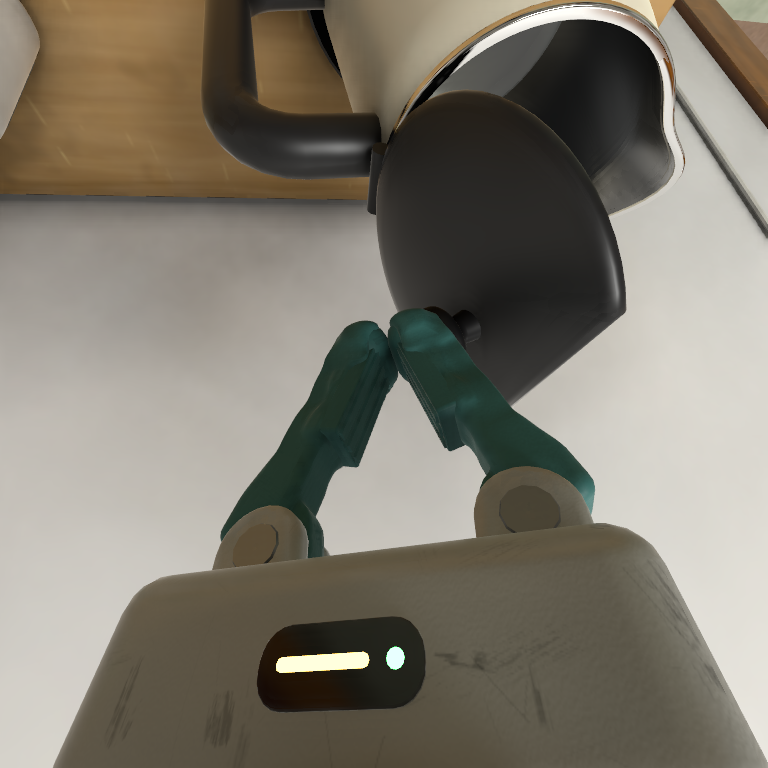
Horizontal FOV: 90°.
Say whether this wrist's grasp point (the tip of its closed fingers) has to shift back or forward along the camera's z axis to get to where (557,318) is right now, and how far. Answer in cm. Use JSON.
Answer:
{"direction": "back", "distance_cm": 2.0}

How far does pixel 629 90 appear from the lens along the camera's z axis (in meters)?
0.180

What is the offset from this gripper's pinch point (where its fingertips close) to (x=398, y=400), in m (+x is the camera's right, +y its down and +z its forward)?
(0.010, 0.028, 0.217)

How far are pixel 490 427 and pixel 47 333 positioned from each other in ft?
1.311

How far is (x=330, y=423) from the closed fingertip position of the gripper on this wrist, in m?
0.041

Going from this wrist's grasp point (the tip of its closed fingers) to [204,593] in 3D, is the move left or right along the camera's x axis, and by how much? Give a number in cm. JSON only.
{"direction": "left", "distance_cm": 2.7}

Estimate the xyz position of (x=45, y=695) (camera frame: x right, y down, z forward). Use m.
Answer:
(-0.207, 0.190, 0.234)

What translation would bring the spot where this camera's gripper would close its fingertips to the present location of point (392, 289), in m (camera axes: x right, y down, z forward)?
(0.001, -0.031, 0.057)

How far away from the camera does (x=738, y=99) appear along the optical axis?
2.038 feet

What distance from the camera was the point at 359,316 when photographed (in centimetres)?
37.0

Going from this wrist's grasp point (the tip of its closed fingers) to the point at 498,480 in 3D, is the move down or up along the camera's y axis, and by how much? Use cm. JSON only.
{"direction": "down", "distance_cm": 3.1}

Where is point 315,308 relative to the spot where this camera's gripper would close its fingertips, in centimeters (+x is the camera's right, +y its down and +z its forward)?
(-6.9, -5.9, 24.5)

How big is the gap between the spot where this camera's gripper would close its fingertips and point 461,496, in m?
0.225

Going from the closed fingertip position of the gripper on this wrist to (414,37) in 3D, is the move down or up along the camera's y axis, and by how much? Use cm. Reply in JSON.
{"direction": "up", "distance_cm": 11.0}

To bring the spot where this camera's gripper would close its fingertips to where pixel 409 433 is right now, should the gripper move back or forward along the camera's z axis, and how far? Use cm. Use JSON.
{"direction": "forward", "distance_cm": 20.6}

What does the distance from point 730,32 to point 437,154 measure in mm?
1002

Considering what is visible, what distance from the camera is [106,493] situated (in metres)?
0.282

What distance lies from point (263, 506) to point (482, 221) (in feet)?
0.305

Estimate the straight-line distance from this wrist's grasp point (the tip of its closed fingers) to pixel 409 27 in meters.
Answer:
0.117

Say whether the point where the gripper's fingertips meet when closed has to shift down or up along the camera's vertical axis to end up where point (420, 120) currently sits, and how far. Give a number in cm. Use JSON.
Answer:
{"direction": "up", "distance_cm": 6.6}
